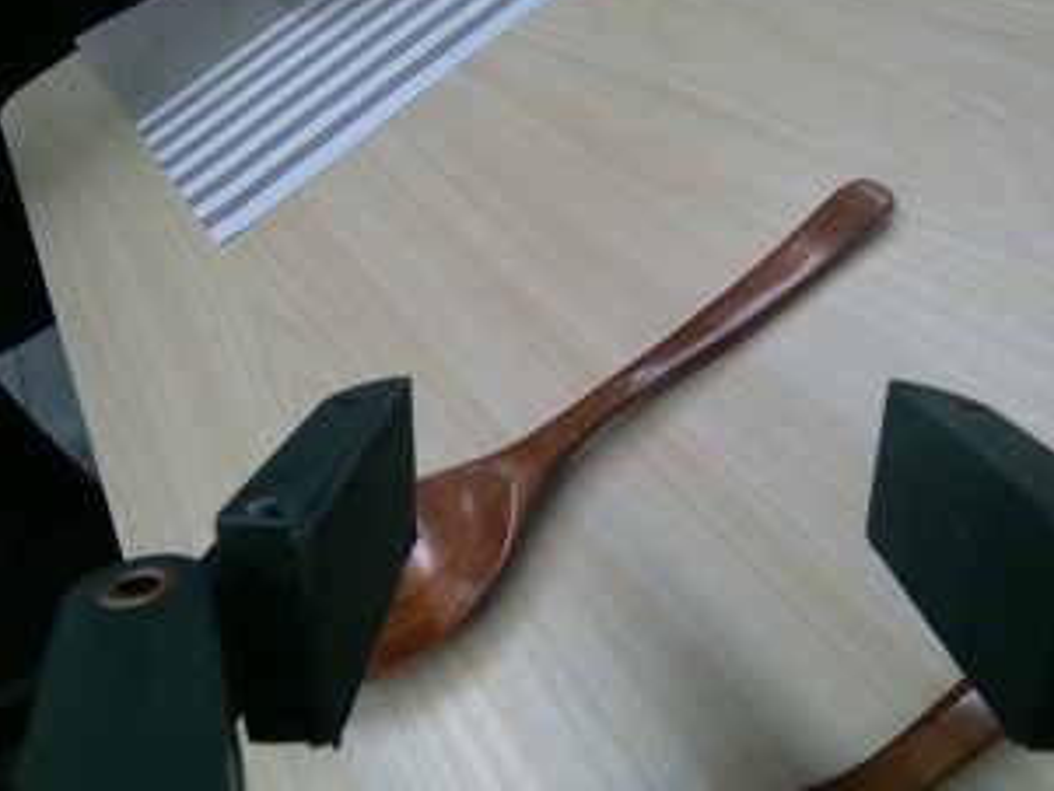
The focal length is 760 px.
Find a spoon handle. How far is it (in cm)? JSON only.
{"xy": [852, 215], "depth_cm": 18.9}
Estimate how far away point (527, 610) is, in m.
0.166
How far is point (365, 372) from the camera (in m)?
0.226
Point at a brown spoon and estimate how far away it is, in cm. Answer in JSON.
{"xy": [474, 498], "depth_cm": 17.4}
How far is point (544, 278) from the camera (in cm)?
22.3
